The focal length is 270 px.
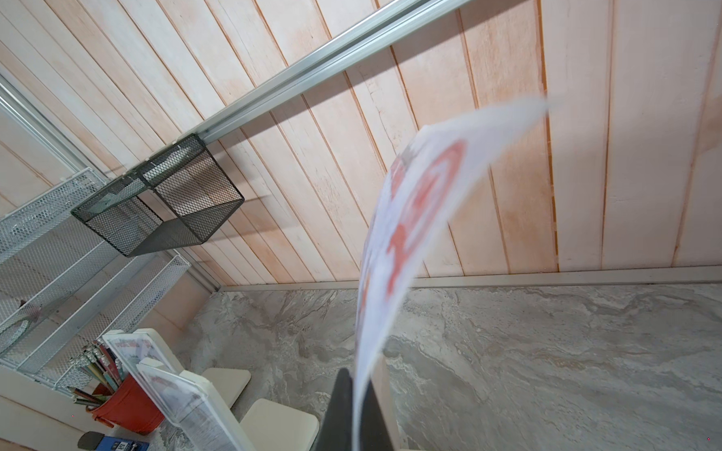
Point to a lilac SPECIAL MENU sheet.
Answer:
(406, 223)

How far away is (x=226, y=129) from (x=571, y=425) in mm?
552

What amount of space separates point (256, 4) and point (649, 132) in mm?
457

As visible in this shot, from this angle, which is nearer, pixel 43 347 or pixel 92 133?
pixel 43 347

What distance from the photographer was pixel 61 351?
569 mm

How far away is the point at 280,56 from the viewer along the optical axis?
36.7 cm

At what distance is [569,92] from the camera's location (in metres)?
0.287

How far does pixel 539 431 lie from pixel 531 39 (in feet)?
1.237

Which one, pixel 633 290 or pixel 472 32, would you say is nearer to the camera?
pixel 472 32

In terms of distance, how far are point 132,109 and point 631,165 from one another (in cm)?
78.7

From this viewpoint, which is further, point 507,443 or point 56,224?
point 56,224

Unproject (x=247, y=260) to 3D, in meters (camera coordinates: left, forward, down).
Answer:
(0.315, 0.742, 0.089)

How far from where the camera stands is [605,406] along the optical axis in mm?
283

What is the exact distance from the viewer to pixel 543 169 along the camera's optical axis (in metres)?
0.338

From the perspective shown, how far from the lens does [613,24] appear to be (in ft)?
0.814

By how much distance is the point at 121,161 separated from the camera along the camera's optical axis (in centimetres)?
63.7

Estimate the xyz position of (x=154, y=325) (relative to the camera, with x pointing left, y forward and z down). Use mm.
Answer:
(579, 743, 262)

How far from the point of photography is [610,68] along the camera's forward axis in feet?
0.871
